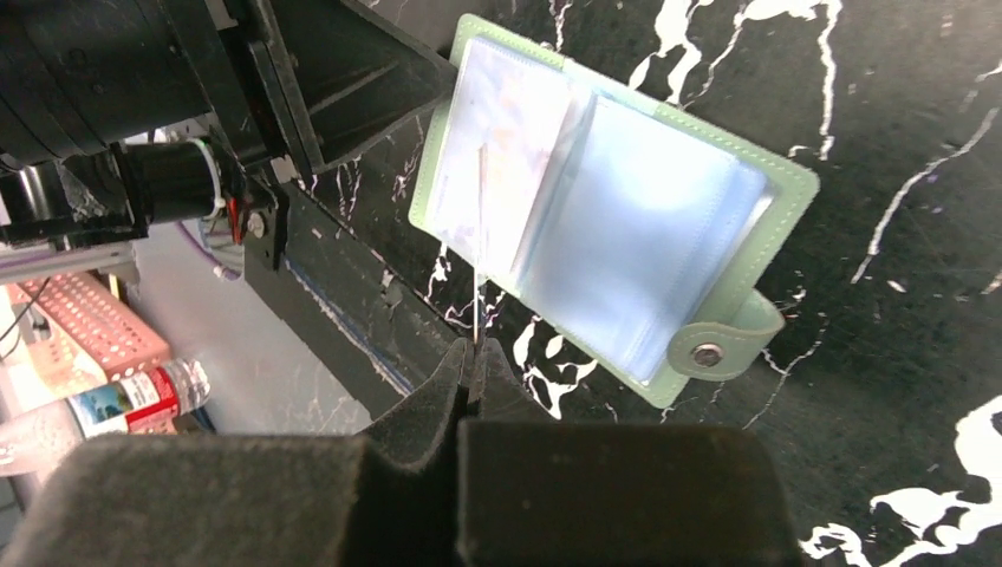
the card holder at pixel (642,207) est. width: 10.1 cm
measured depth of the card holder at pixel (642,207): 18.9 cm
